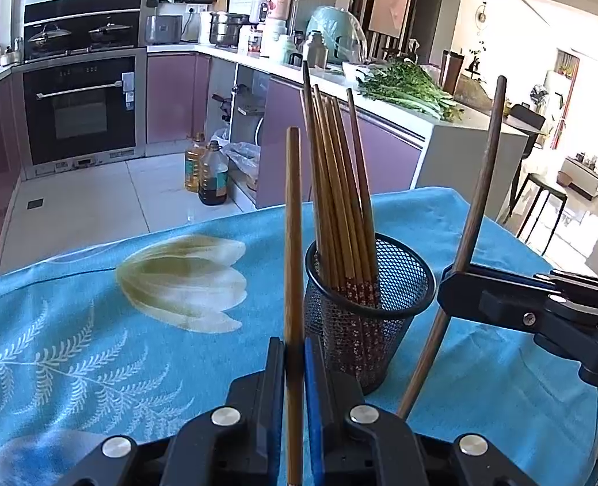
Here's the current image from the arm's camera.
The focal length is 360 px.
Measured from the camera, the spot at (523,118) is 224 centimetres away.
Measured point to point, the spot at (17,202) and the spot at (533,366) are 239 centimetres apart.
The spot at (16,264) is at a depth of 125 centimetres.
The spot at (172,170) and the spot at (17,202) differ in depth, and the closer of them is the spot at (17,202).
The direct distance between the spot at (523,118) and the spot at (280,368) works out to 295 centimetres.
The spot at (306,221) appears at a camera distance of 43 centimetres.
